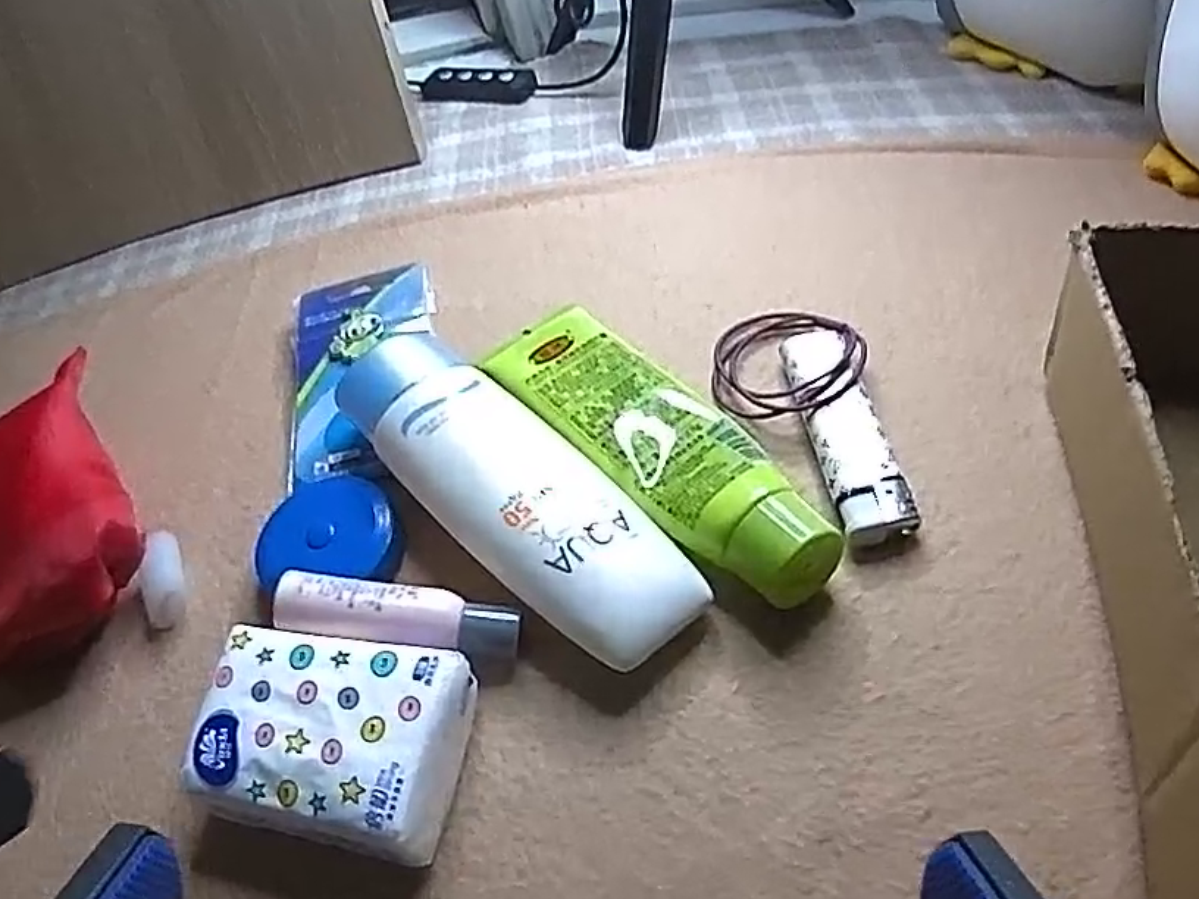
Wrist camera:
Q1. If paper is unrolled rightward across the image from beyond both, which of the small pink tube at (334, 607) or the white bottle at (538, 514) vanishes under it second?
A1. The white bottle.

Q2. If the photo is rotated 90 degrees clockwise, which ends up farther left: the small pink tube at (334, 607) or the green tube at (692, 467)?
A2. The small pink tube.

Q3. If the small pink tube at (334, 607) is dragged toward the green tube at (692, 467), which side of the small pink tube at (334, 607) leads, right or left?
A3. Right.

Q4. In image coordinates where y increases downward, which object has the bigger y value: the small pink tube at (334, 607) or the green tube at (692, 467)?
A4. The small pink tube.

